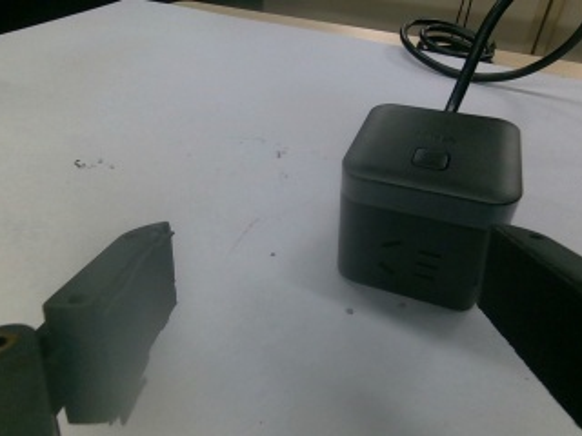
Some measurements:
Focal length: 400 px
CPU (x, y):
not in this picture
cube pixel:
(430,200)
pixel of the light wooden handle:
no light wooden handle in view
